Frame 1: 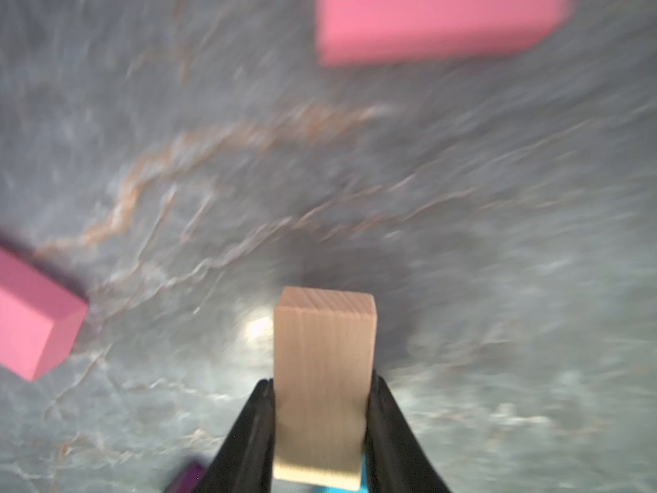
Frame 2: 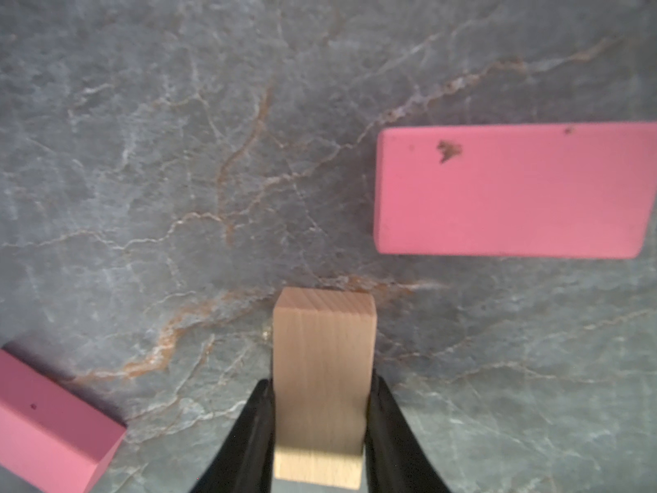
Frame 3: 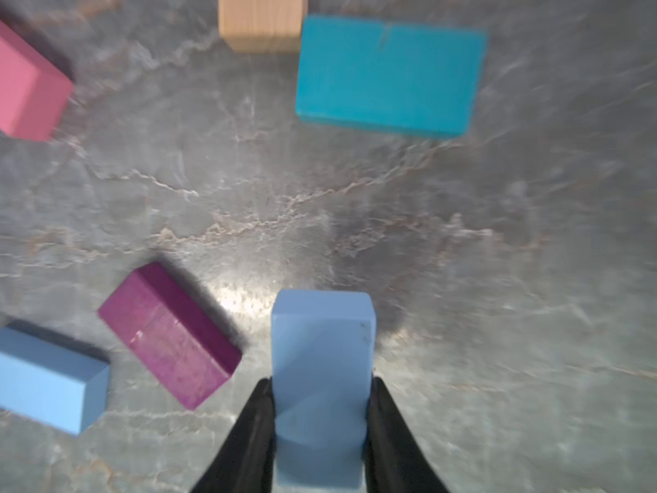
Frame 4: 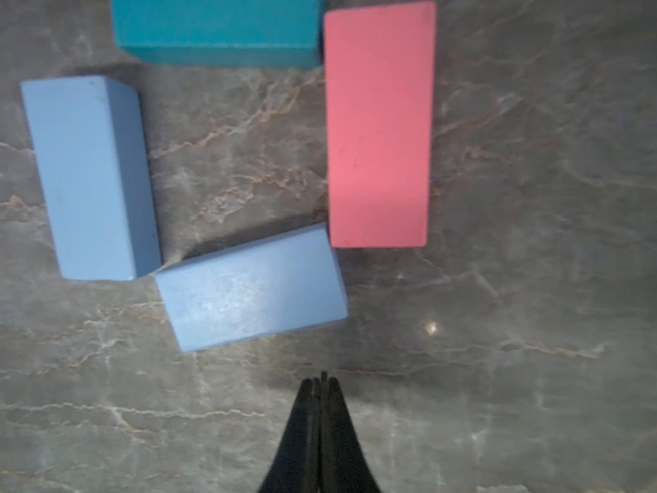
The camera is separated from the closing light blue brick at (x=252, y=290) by 90 mm.
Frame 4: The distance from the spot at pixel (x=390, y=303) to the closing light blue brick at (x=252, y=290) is 50 mm.
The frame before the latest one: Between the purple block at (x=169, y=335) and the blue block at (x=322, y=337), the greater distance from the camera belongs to the purple block.
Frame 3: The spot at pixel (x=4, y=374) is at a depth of 123 mm.
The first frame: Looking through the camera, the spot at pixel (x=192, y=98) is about 90 mm away.
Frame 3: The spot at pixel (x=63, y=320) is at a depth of 133 mm.
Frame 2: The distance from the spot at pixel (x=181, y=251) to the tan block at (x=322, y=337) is 54 mm.
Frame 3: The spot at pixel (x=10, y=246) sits 126 mm from the camera.
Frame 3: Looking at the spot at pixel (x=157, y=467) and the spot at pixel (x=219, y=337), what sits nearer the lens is the spot at pixel (x=219, y=337).
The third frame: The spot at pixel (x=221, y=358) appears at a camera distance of 120 mm.
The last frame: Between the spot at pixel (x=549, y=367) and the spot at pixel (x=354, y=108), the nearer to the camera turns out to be the spot at pixel (x=354, y=108).
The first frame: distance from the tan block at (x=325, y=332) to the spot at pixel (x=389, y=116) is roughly 66 mm
